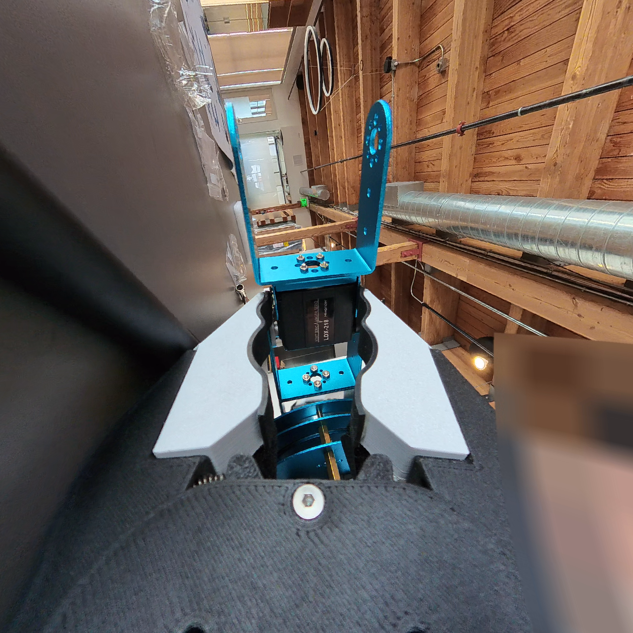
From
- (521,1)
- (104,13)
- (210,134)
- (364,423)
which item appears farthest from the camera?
(521,1)

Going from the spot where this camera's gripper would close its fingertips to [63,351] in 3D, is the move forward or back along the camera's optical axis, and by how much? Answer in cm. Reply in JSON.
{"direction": "back", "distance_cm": 9.1}

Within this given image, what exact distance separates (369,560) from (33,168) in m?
0.110

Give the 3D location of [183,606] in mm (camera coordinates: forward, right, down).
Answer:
(39, -19, 43)

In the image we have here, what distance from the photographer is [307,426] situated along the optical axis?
6.53 inches

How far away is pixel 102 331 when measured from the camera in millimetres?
74

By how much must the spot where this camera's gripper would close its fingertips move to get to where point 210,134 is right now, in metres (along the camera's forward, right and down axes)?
(0.259, -0.163, -0.269)

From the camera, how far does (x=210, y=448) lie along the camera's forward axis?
63mm

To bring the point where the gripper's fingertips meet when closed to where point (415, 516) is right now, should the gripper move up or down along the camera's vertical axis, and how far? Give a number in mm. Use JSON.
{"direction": "down", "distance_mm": 50}

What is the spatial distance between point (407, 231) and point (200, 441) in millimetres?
4024

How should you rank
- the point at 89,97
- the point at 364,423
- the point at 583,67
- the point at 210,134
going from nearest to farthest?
the point at 364,423, the point at 89,97, the point at 210,134, the point at 583,67

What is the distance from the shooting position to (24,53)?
6.9 cm

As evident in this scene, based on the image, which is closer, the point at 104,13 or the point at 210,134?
the point at 104,13

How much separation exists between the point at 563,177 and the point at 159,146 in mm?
2608

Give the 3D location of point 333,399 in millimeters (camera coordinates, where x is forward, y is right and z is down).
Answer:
(185, 12, 58)

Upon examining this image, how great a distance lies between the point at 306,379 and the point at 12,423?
0.142 m

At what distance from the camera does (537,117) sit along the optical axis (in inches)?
84.66

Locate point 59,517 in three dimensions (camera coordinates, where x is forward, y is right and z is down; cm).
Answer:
(5.2, -5.0, 3.9)

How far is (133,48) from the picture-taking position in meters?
0.150

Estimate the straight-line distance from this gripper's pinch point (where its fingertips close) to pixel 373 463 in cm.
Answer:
10.5

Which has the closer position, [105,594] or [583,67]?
[105,594]

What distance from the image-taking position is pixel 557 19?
1.903m

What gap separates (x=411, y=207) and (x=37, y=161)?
3347mm

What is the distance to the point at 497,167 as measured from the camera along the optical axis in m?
2.590

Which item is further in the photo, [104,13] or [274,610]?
[104,13]

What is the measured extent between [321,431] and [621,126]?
2.772 m

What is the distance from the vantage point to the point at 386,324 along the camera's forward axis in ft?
0.343
